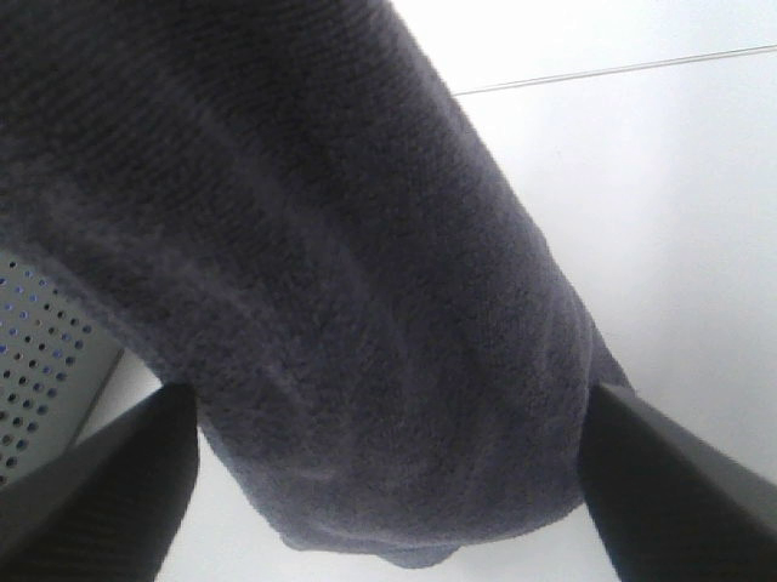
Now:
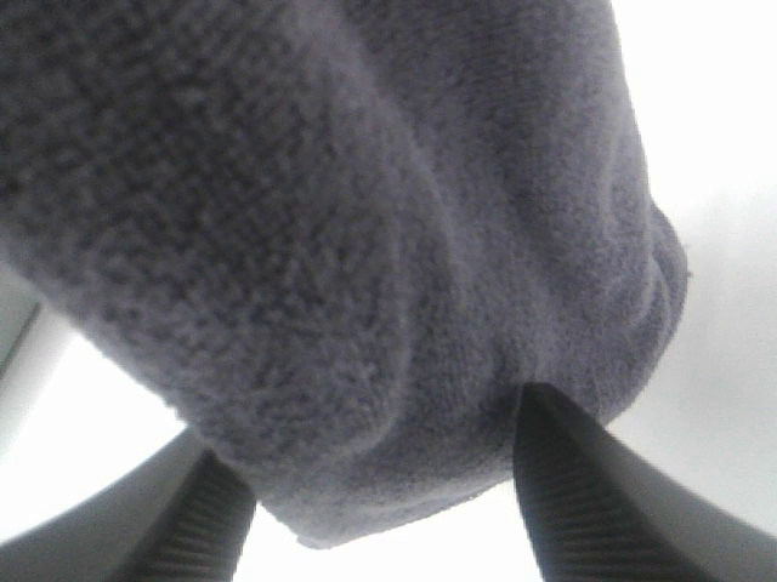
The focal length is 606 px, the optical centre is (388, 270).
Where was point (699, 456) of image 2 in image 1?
hidden
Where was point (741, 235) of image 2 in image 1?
[701, 366]
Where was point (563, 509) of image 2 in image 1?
on the gripper
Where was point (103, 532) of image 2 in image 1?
on the gripper
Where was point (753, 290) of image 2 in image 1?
[714, 414]
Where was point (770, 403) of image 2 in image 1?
hidden
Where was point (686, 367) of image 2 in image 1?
hidden
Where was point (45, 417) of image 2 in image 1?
hidden
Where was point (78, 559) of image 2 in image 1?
on the gripper
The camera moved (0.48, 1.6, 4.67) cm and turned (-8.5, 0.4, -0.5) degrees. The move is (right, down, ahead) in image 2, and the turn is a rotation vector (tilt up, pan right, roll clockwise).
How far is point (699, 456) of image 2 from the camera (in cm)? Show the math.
In image 1: hidden, so can't triangulate
Estimated depth ≈ 20.7 cm
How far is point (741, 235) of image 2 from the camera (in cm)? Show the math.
In image 1: (701, 366)
Lens distortion: small
With the camera's turn undone = (701, 366) rotated by (8.5, -0.4, 0.5) degrees = (691, 278)
Shift in x = 691 - 741 = -50 px
Pixels from centre = 691 - 388 = 303 px
Depth = (focal length · move right - pixels from centre · move ahead) / shift = (606 · 0.48 - 303 · 4.67) / (-50) = (290.88 - 1415.01) / (-50) = -1124.13 / (-50) = 22.5 cm
